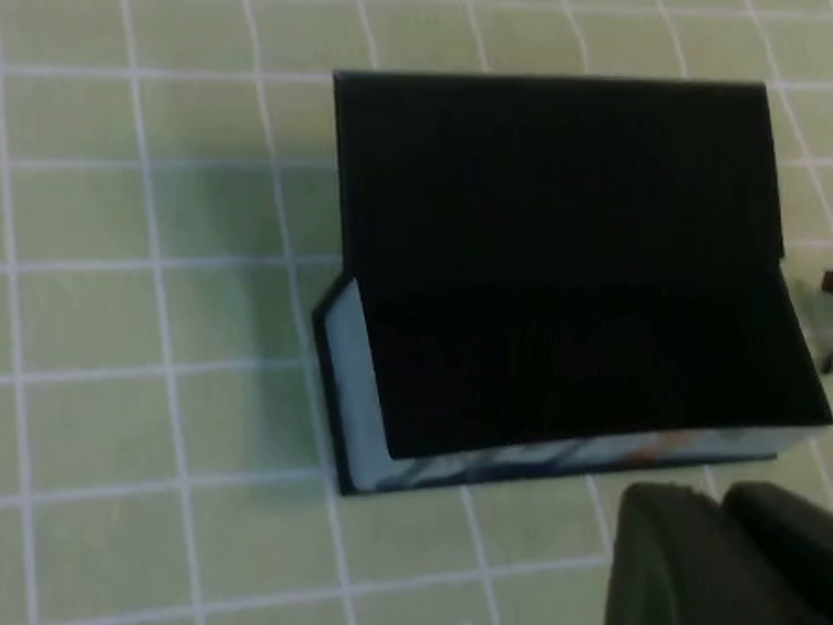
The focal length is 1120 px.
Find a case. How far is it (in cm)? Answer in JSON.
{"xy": [564, 279], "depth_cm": 37.3}
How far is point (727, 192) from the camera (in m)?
0.40
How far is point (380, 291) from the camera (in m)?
0.35
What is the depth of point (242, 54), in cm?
42.7
